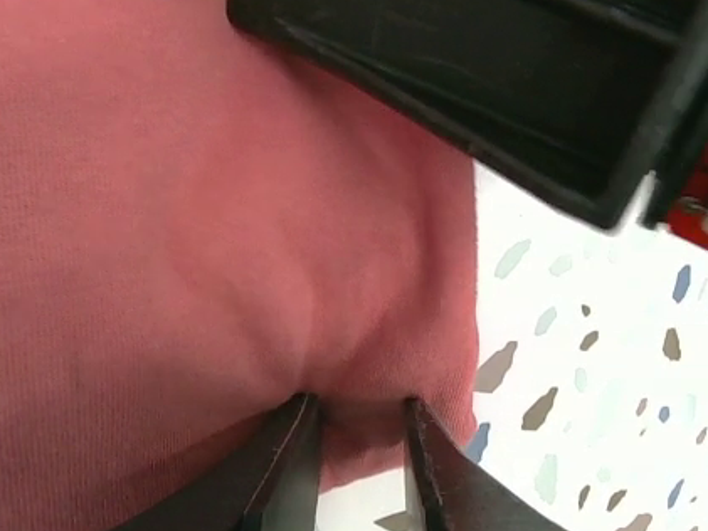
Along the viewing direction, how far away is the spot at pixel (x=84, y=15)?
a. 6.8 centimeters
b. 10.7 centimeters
b
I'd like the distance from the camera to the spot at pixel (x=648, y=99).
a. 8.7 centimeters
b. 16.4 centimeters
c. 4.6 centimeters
a
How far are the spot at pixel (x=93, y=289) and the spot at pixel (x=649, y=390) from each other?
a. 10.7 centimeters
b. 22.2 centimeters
b
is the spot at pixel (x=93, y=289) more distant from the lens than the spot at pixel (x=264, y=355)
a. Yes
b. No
b
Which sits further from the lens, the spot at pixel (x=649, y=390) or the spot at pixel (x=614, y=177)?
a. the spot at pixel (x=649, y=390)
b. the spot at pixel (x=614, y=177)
a
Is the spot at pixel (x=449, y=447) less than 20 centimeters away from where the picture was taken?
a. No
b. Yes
b
